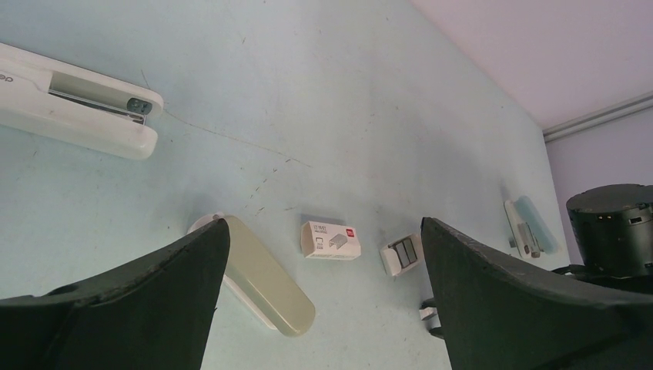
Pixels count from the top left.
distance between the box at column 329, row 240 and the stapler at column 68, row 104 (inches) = 8
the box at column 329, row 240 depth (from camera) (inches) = 12
